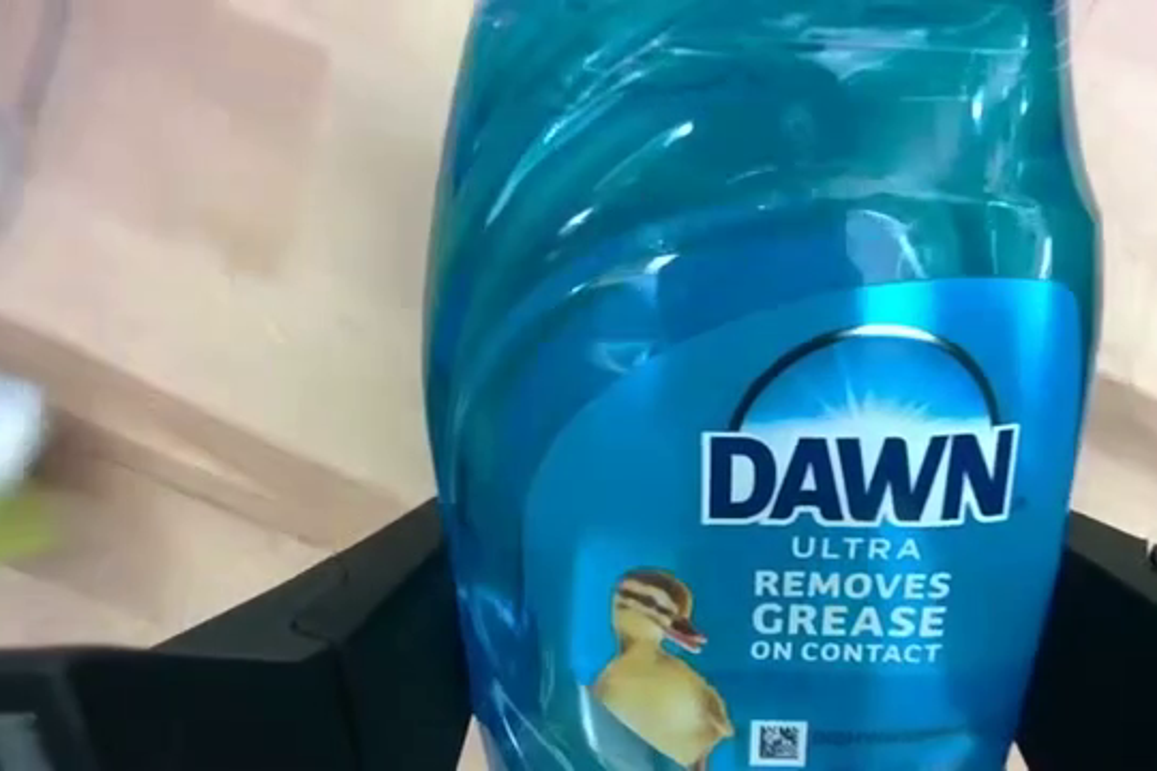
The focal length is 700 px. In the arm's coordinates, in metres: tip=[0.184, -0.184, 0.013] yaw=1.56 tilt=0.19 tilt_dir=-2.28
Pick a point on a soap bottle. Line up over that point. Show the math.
Soap bottle: at (763, 407)
Spot straight below the gripper: (737, 498)
Gap right in the image ≈ 0.004 m
Gap up in the image ≈ 0.026 m
Image right, in the arm's axes = (cos(yaw), sin(yaw)) = (cos(1.56), sin(1.56)) = (0.011, 1.000)
Image up, in the arm's axes = (-sin(yaw), cos(yaw)) = (-1.000, 0.011)
Move = gap right × image right + gap up × image up = 0.004 × (0.011, 1.000) + 0.026 × (-1.000, 0.011) = (-0.026, 0.004) m
New position = tip + move = (0.184, -0.184) + (-0.026, 0.004) = (0.158, -0.180) m
Length of the move = √((-0.026)² + 0.004²) = 0.026 m
Lined up before the move (within 0.02 m)? 0.026 ≥ 0.02, so no
